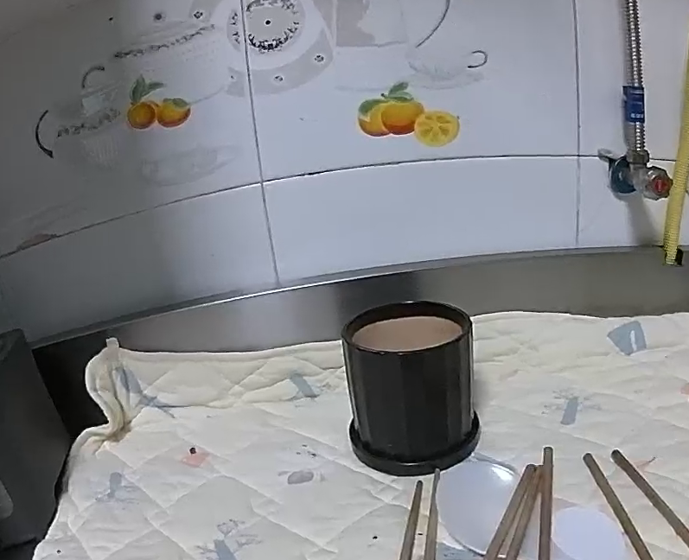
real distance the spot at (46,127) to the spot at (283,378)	15.1 inches
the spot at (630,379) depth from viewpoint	19.0 inches
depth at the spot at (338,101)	20.1 inches
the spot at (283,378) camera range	21.6 inches
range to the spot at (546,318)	21.6 inches
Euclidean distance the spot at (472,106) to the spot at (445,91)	1.2 inches
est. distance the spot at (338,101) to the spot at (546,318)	12.4 inches
